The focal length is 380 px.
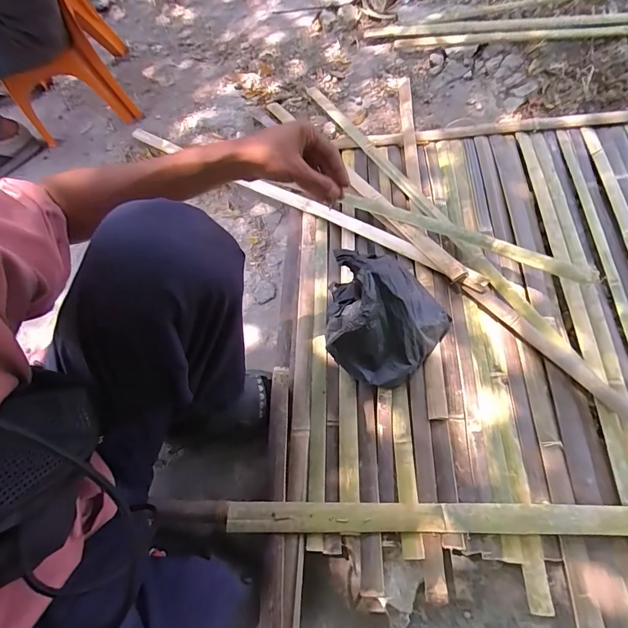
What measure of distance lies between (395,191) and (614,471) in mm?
651

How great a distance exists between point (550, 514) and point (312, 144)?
23.07 inches

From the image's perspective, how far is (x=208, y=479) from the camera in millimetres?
683

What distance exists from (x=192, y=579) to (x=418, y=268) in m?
0.612

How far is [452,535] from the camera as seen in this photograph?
529 mm

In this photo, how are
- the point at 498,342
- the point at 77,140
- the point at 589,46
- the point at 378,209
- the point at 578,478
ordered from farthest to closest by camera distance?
1. the point at 77,140
2. the point at 589,46
3. the point at 378,209
4. the point at 498,342
5. the point at 578,478

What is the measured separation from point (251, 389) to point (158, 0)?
1834 millimetres

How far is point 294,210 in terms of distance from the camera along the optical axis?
88.6 centimetres

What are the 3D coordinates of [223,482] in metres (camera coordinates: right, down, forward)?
(-0.162, 0.302, 0.673)

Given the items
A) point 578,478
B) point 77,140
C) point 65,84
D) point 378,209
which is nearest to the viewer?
point 578,478

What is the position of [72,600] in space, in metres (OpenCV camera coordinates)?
(-0.211, 0.251, 0.329)

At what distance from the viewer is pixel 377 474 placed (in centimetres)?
57.8

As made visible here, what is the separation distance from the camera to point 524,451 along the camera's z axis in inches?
22.70

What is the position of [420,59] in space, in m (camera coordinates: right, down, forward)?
(0.297, -0.712, 1.051)

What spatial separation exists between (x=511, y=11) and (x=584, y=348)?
3.263ft

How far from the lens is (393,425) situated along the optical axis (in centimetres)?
61.1

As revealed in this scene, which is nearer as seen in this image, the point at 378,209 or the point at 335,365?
the point at 335,365

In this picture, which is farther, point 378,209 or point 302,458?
point 378,209

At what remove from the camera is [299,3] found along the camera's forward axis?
1273 millimetres

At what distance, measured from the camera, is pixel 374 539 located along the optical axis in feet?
1.750

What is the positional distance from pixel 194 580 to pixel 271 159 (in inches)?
21.24

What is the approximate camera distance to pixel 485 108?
976mm

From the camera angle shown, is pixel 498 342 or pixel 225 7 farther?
pixel 225 7
